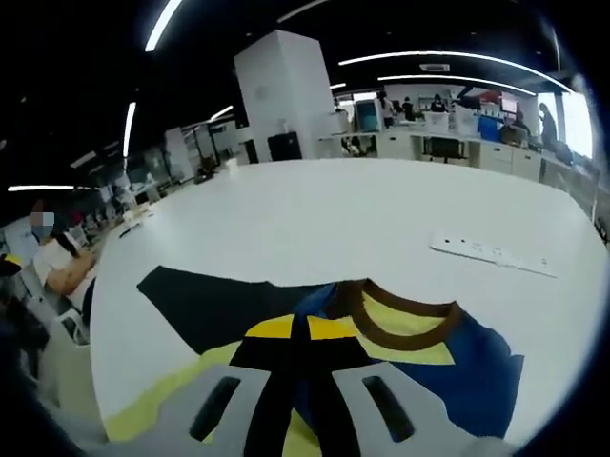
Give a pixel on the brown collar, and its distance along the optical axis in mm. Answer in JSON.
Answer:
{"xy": [406, 321], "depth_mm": 187}

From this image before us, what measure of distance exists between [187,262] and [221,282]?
0.148 metres

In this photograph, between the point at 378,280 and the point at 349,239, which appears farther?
the point at 349,239

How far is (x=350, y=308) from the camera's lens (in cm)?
22.3

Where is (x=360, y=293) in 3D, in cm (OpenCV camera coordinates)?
(7.3, 8.0, 23.2)

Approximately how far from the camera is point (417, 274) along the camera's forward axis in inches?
9.63

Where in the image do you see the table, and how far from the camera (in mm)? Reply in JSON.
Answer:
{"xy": [333, 214], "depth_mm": 453}

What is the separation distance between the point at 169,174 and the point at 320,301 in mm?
6520

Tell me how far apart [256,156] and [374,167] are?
2979 mm

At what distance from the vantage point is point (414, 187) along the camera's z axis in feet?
1.644

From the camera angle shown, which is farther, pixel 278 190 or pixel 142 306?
pixel 278 190

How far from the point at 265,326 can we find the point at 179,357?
8.32 inches

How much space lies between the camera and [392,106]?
351.5cm

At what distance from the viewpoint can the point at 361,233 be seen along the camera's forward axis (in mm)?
363

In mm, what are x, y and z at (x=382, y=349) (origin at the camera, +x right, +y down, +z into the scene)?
(83, 125, 167)

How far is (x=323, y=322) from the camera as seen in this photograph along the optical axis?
10.0cm

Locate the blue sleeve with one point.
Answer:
(463, 374)

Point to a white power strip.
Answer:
(491,255)

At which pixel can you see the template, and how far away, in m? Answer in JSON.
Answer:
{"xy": [213, 303], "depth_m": 0.277}

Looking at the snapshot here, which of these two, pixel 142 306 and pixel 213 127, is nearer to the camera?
pixel 142 306

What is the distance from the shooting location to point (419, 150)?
2.105m

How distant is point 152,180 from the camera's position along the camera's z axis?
15.144 ft
